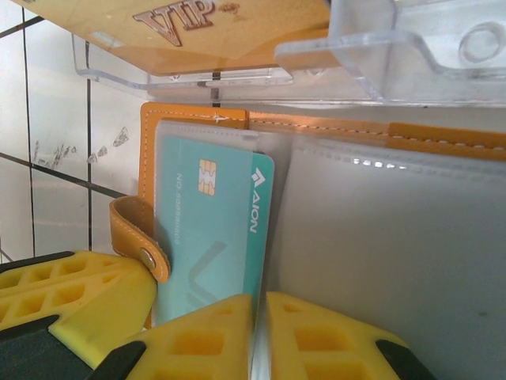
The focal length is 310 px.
Q: Horizontal alignment with the tan-orange card holder at x=147, y=150 requires moving which way, left or right?
A: left
B: right
A: A
Q: What is the two-direction offset between the gripper axis and the gold VIP card at x=190, y=24?
A: left: 1.8 centimetres, up: 7.5 centimetres
B: left: 1.8 centimetres, down: 7.5 centimetres
A: A
Q: From the wrist camera view, how far is the teal chip card at x=209, y=230 from the fingertips?
A: 12.4 centimetres
B: 6.0 centimetres
C: 2.9 centimetres
D: 1.4 centimetres
A: C
